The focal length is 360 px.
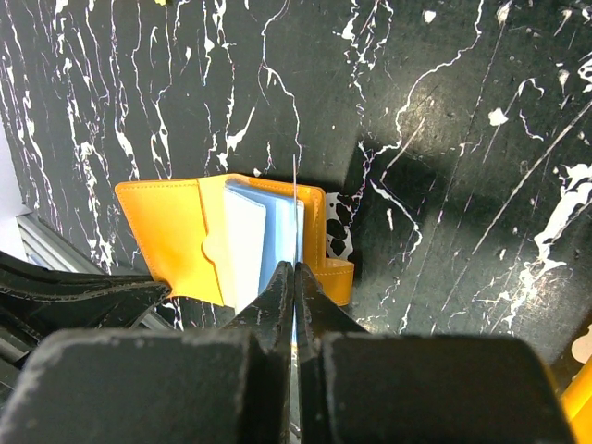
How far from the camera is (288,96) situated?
19.6cm

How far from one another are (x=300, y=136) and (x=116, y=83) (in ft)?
0.627

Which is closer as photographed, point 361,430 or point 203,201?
point 361,430

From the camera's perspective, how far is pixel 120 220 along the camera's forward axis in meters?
0.366

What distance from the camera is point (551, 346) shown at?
153 millimetres

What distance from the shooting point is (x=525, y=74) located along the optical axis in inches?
5.11

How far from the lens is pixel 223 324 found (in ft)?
1.004

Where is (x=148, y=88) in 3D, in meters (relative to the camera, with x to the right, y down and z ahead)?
(-0.113, -0.103, 0.269)

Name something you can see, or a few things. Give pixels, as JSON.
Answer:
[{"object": "thin card", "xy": [295, 208]}]

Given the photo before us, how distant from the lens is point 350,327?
83 millimetres

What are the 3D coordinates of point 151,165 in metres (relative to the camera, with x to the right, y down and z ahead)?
(-0.123, -0.050, 0.299)

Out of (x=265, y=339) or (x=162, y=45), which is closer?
(x=265, y=339)

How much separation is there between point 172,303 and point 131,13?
9.72 inches

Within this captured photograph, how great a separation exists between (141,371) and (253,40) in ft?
0.663

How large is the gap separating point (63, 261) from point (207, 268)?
36.8 centimetres

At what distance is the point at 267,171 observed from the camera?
0.221 m

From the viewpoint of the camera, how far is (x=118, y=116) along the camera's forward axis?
0.307 metres

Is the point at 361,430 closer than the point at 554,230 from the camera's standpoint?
Yes
